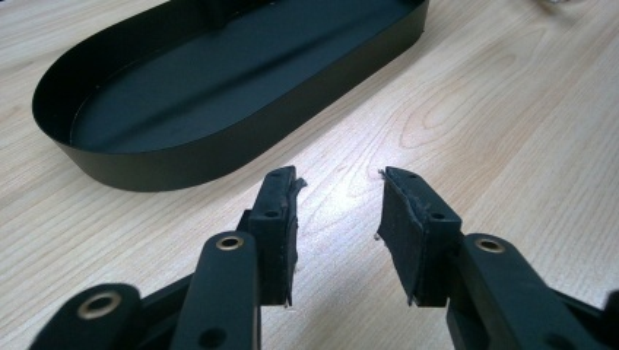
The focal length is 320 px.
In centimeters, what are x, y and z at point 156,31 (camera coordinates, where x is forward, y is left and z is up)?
(24.3, 11.8, 11.1)

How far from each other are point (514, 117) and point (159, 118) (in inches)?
8.56

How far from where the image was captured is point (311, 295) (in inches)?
5.10

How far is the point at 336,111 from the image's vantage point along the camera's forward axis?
19.9 centimetres

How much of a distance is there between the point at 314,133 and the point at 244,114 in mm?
48

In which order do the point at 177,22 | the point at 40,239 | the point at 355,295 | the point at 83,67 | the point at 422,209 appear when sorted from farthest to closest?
the point at 177,22
the point at 83,67
the point at 40,239
the point at 355,295
the point at 422,209

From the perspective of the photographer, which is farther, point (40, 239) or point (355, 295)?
point (40, 239)

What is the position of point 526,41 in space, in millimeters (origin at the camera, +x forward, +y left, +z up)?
(234, -161, 100)

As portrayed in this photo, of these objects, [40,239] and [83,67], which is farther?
[83,67]

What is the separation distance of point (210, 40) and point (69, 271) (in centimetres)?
19.7

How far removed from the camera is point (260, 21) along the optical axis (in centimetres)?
27.6

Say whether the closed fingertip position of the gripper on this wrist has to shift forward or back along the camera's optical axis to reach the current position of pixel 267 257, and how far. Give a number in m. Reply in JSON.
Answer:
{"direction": "back", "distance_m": 0.036}

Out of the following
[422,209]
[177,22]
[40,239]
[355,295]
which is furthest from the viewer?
[177,22]

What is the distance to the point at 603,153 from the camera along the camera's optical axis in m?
0.164

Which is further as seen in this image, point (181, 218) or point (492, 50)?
point (492, 50)

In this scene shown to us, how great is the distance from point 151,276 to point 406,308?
109 mm

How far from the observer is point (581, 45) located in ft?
0.740

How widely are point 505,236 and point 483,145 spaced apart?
5.6cm

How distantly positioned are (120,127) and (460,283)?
20.8 centimetres

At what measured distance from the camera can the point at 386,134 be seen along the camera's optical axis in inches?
7.22

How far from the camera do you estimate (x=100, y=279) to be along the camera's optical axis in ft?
0.458

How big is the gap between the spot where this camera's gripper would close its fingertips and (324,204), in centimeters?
4.4

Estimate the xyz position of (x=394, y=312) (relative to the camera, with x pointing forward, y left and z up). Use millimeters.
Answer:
(123, -33, -54)

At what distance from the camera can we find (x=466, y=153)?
171 millimetres

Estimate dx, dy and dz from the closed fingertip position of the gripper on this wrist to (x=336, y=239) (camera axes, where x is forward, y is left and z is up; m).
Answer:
(0.031, -0.003, -0.022)

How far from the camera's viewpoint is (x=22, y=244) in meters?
0.153

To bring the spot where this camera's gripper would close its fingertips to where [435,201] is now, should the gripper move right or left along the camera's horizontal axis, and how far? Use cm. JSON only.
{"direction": "right", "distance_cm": 2.2}
